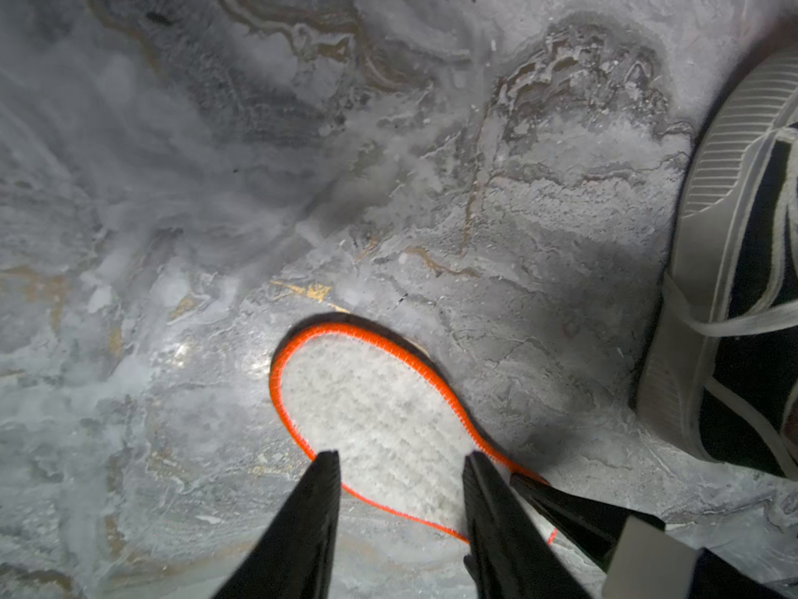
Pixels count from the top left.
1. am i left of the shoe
Yes
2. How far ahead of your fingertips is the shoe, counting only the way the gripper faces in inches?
Estimated 3.4 inches.
